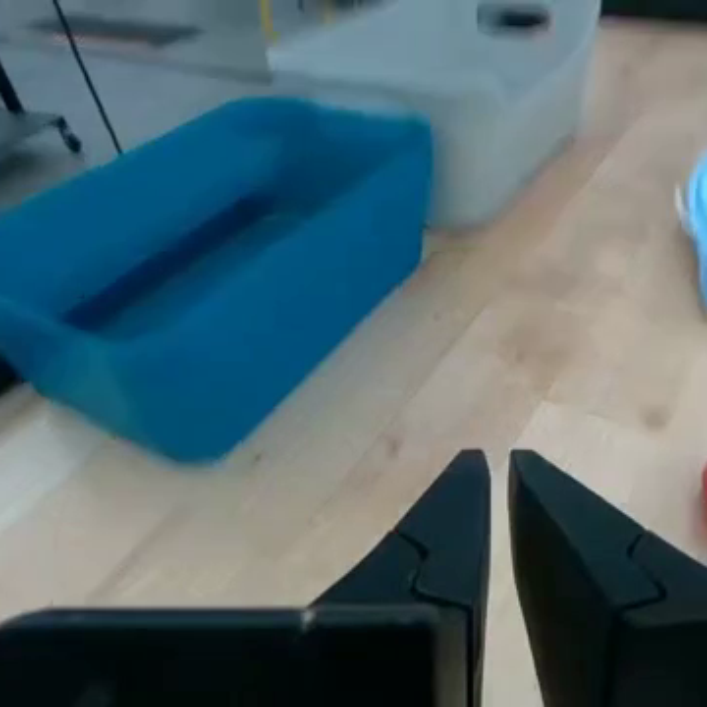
- Looking at this photo, what's the depth of the blue bin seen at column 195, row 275?
[1] 76.0 centimeters
[2] 32.9 centimeters
[3] 50.0 centimeters
- [2] 32.9 centimeters
- Could you work out how far sideways the hand has to go to line up with the blue bin?
[1] left: 13.5 centimeters
[2] right: 13.5 centimeters
- [1] left: 13.5 centimeters
